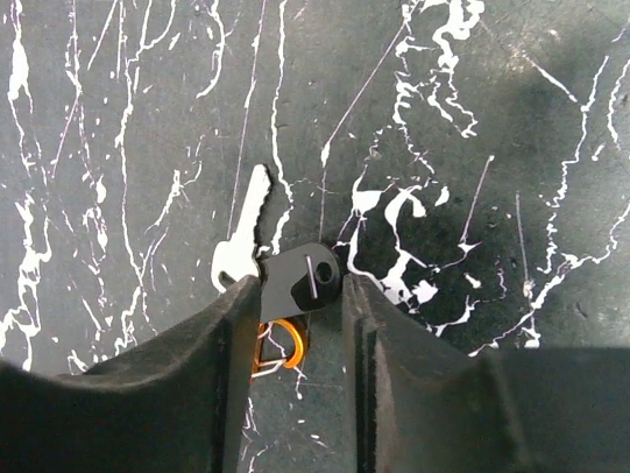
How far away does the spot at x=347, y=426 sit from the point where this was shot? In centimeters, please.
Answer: about 17.1 centimeters
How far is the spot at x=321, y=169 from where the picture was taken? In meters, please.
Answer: about 0.148 meters
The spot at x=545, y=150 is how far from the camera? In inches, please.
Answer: about 4.6 inches
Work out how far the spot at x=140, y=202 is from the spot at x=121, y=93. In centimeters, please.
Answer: about 4.4 centimeters
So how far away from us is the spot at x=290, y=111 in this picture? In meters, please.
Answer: about 0.148 meters
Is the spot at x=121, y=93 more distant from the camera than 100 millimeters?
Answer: yes
